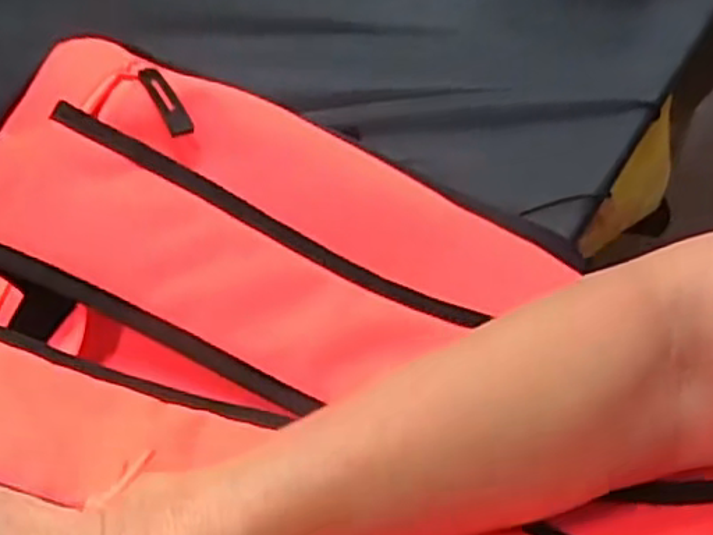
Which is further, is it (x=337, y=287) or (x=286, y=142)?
(x=286, y=142)

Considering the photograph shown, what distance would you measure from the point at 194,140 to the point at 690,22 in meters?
0.36

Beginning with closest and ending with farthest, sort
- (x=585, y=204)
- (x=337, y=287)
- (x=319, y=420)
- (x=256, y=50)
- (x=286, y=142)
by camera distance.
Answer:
(x=319, y=420)
(x=337, y=287)
(x=286, y=142)
(x=585, y=204)
(x=256, y=50)

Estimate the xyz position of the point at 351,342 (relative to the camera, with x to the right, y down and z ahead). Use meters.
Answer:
(-0.003, 0.035, 0.376)

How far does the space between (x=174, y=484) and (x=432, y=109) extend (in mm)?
326

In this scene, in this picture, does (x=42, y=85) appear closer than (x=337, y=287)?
No

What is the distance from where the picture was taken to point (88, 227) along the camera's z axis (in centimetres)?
36.7

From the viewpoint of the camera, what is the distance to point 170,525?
25.8 cm

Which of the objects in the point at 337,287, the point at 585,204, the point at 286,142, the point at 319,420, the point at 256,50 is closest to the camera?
the point at 319,420

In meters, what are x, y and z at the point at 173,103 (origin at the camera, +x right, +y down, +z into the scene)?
(-0.092, -0.079, 0.426)

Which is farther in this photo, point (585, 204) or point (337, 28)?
point (337, 28)

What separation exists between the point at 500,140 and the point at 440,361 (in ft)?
0.83

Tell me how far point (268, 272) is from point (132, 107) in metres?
0.12

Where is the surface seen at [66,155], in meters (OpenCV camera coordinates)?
(-0.130, -0.048, 0.377)

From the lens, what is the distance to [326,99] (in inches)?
21.07

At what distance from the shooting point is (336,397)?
368 millimetres

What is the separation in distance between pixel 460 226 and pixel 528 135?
0.12 meters

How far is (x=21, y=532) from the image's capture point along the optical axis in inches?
9.93

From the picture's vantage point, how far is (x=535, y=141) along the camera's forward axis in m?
0.53

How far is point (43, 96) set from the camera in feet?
1.43

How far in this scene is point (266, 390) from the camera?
365 mm

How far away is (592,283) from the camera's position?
1.062 ft

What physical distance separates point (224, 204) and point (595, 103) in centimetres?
27.2
